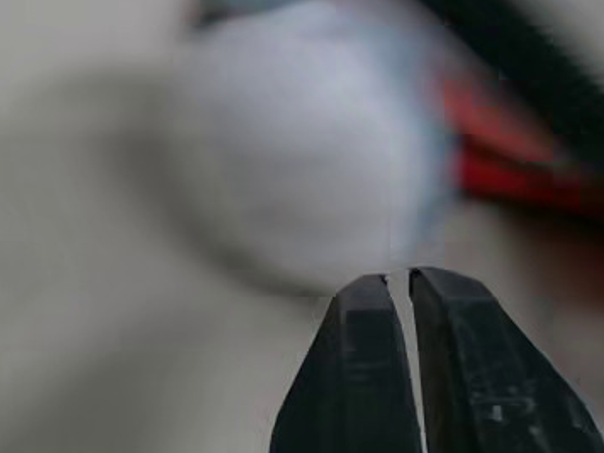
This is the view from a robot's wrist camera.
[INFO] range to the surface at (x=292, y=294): 6 inches
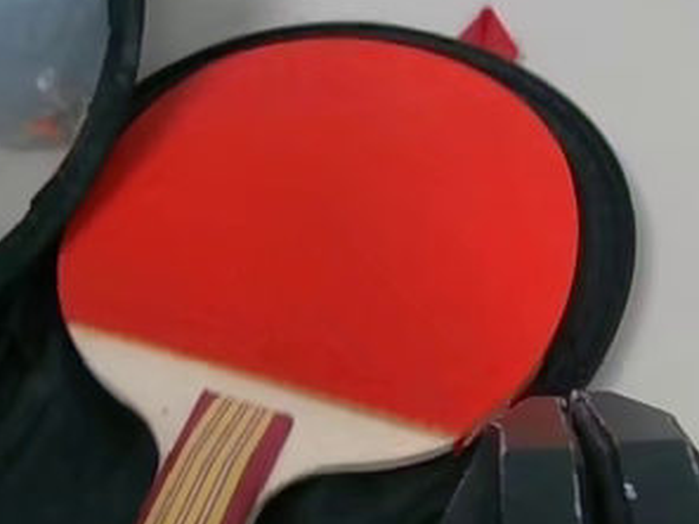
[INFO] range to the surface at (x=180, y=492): 8 inches
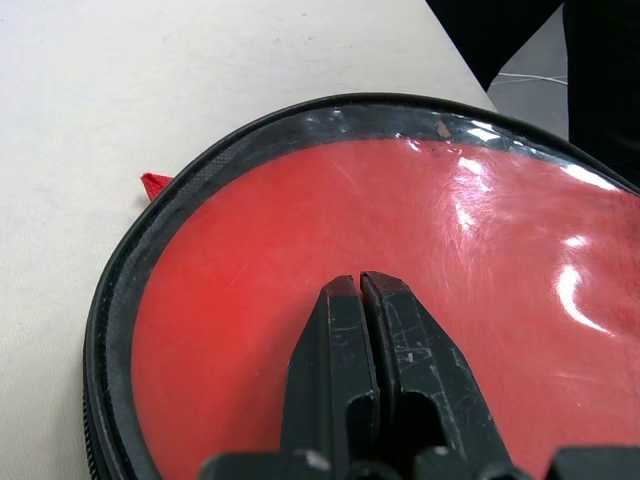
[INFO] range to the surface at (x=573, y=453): 2 inches
